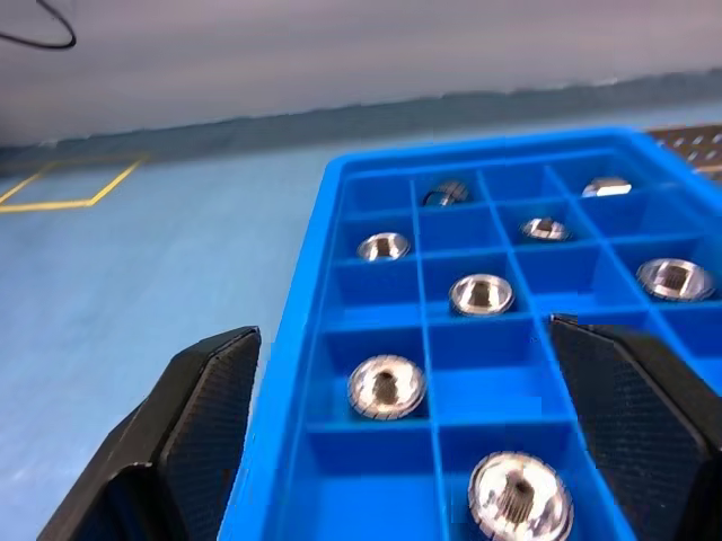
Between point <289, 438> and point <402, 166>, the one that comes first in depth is point <289, 438>.
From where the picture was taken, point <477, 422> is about 17 centimetres away.
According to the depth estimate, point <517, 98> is 55 centimetres from the camera.
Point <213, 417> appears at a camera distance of 7 centimetres.
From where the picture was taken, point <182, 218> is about 41 centimetres away.
